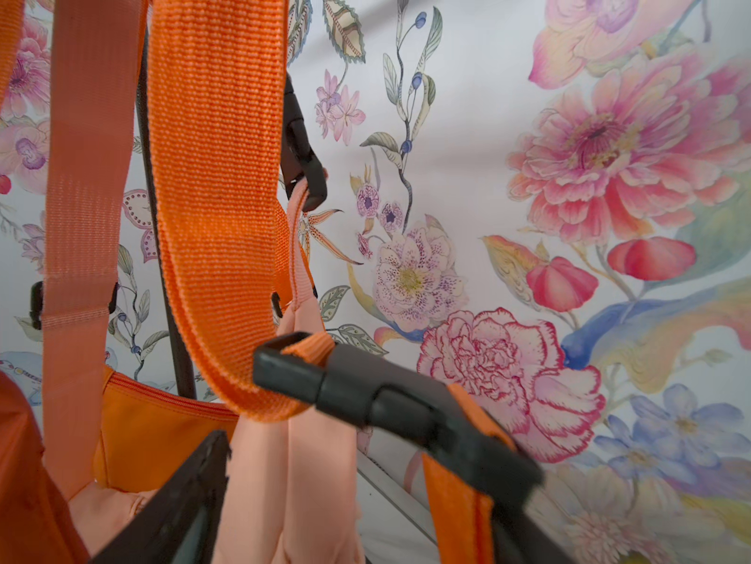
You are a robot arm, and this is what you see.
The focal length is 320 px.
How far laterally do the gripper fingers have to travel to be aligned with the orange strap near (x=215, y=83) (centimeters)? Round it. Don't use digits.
Three centimetres left

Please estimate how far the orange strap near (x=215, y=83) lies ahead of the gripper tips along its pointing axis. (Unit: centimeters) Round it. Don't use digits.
Two centimetres

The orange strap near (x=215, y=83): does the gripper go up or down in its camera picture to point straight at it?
Up

